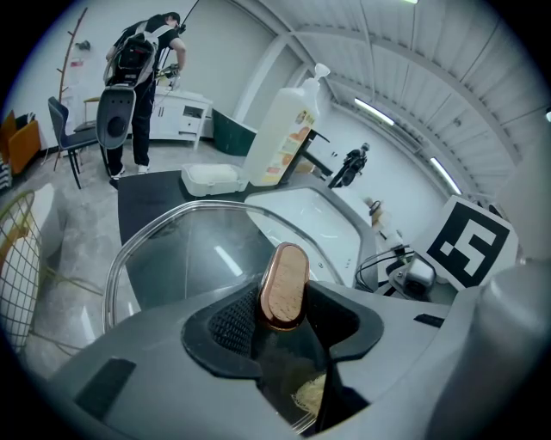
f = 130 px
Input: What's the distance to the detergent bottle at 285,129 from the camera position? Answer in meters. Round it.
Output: roughly 0.23 meters
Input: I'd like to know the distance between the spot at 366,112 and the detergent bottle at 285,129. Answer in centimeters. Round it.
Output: roughly 515 centimeters
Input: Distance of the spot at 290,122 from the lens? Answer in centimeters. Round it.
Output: roughly 22 centimeters
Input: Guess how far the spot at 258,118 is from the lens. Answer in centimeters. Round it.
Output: roughly 268 centimeters
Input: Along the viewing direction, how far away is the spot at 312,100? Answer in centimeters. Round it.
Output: roughly 21 centimeters
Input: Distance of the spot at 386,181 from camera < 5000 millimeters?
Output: yes
